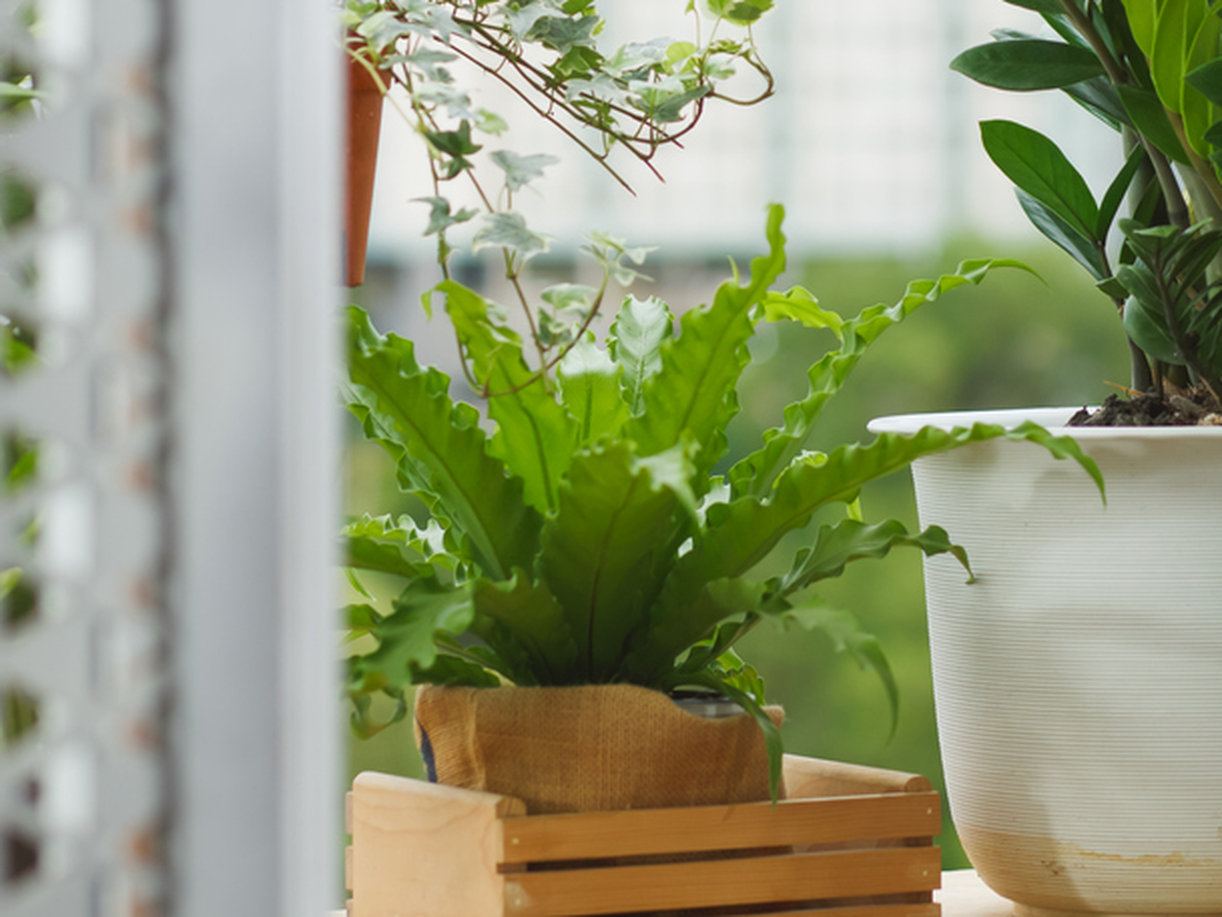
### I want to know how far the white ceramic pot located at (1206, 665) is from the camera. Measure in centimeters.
I'd estimate 119.3 centimeters.

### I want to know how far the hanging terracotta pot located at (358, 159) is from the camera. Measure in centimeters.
I'd estimate 128.5 centimeters.

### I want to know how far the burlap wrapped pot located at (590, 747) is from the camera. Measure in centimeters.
I'd estimate 117.8 centimeters.

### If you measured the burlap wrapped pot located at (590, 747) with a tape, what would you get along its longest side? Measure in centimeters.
Best guess, 12.7 centimeters.

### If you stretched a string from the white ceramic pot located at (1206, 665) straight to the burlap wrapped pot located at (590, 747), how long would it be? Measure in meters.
It's about 0.228 meters.

